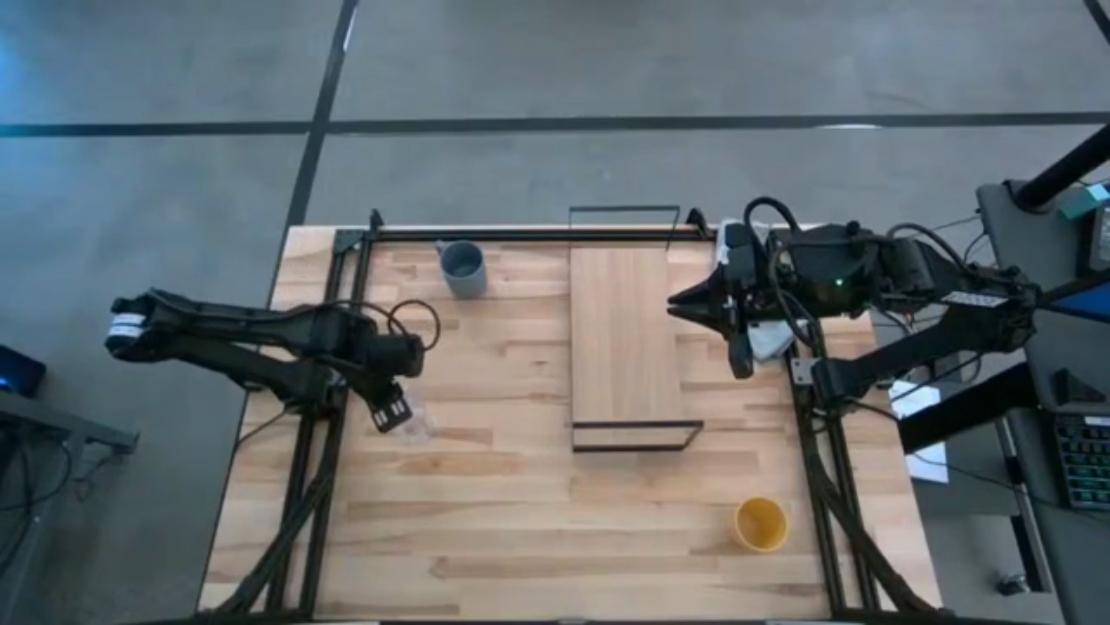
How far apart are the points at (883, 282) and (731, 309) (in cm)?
15.4
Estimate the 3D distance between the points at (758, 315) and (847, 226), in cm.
13.6
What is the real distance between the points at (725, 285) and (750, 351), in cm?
10.2
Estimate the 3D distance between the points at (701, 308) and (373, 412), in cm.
51.1
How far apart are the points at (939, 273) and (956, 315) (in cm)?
23.1
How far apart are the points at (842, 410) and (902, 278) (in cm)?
41.9
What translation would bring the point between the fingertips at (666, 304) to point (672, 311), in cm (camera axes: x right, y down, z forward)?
0.4, 0.9, -1.0
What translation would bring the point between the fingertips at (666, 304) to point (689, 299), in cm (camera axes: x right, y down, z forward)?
2.7, -0.6, -0.4
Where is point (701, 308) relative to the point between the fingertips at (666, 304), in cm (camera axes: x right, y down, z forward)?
3.3, 0.5, -3.6
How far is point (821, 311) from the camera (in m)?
0.595
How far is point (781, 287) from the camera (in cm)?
60.3
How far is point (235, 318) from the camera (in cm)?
69.4
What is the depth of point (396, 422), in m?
0.835
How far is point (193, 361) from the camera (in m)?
0.788
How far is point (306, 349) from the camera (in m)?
0.700
